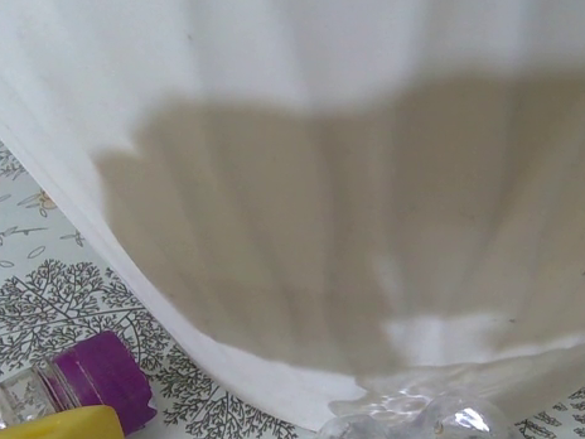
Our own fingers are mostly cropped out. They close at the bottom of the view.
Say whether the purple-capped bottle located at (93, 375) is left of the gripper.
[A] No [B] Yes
[B]
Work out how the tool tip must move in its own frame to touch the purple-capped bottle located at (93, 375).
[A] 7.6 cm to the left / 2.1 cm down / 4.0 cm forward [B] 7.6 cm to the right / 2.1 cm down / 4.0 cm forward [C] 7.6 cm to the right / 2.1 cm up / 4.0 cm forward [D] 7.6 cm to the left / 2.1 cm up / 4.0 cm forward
[A]
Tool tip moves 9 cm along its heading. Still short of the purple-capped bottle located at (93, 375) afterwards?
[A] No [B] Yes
[A]
